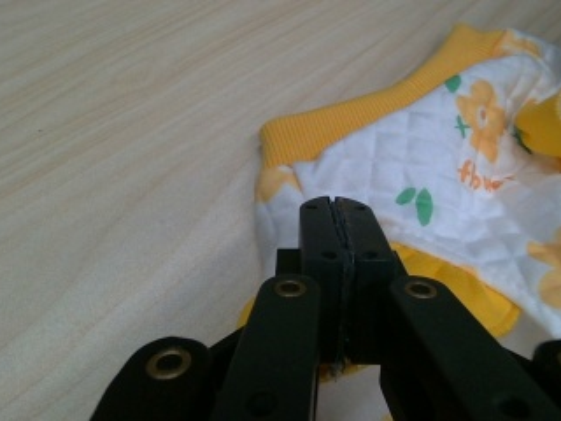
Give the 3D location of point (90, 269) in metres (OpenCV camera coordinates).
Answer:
(-0.063, 0.019, 0.129)

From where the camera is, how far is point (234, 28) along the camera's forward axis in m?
0.180

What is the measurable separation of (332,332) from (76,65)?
157mm

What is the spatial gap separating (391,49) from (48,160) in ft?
0.509

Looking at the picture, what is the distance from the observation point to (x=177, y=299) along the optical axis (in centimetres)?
12.6

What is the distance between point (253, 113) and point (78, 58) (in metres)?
0.080

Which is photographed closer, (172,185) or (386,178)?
(386,178)

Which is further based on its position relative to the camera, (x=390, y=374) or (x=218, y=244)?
(x=218, y=244)

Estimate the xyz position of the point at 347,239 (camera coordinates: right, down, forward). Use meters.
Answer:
(0.016, 0.007, 0.087)

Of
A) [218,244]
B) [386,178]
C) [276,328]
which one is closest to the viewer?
[276,328]

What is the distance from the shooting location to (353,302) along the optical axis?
7.9 centimetres

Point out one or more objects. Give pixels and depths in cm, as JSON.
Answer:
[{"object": "quilted white baby garment", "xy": [491, 200], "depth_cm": 11.9}, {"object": "table", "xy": [88, 142], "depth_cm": 15.0}]

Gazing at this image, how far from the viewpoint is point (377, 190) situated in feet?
0.363

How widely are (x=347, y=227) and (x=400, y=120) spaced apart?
5.0 cm

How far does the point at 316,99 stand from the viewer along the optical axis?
6.47 inches

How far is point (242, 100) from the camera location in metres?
0.162

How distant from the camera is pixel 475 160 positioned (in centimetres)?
12.2

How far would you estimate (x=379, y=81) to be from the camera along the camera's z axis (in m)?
0.171
